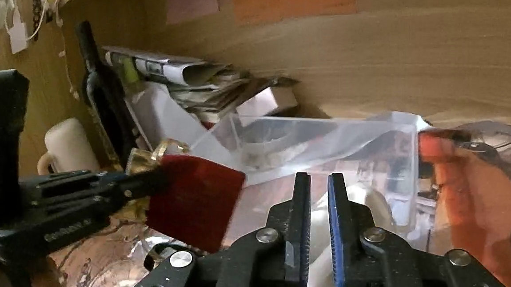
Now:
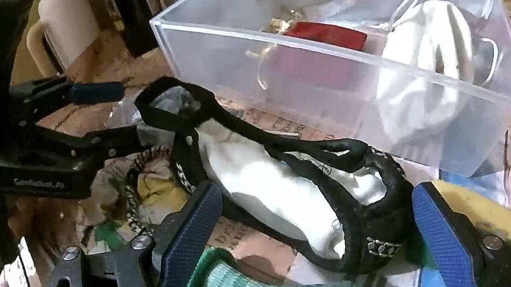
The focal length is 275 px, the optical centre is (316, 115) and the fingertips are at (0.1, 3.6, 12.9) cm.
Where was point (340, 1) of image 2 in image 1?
[294, 147]
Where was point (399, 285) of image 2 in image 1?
out of view
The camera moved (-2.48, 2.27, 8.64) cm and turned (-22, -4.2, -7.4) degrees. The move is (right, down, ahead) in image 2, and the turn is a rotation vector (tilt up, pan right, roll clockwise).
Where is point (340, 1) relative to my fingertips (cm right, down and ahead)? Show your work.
Match in image 1: (294, 147)
Lens distortion: too large to triangulate
Depth ≈ 29.1 cm
Right of the camera ≈ 2.7 cm
Down from the camera ≈ -12.9 cm
Offset = (right, down, depth) − fingertips = (2.7, -12.9, 29.1) − (0.1, 3.6, 12.9) = (2.6, -16.5, 16.2) cm
If I closed now, would that point be between the fingertips? no
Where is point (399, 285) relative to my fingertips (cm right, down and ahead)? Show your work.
Match in image 1: out of view, so can't triangulate
Depth ≈ 11.1 cm
Right of the camera ≈ 4.0 cm
Down from the camera ≈ 8.4 cm
Offset = (right, down, depth) − fingertips = (4.0, 8.4, 11.1) − (0.1, 3.6, 12.9) = (3.9, 4.8, -1.8) cm
If I closed now, would that point be between the fingertips? no
